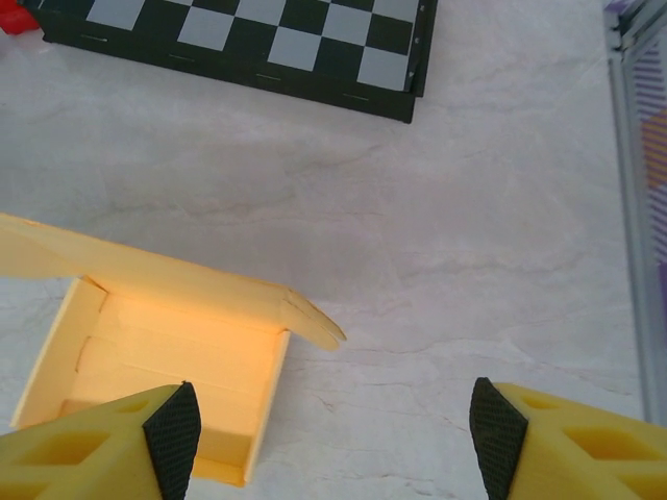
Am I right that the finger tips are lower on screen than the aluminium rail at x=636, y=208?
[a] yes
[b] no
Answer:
[a]
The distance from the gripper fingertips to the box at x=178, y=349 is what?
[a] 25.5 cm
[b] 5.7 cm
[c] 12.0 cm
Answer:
[a]
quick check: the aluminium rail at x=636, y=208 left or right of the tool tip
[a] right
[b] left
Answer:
[a]
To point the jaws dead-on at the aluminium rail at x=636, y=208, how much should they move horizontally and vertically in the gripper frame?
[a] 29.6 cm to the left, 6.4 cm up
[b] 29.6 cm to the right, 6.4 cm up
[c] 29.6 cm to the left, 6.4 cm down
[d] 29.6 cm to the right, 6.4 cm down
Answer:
[d]
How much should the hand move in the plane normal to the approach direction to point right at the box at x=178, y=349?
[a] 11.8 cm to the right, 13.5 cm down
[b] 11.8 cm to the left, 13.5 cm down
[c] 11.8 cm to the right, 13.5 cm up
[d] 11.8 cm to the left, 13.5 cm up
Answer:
[b]
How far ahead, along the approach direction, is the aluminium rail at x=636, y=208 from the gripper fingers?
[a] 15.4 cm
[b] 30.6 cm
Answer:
[b]
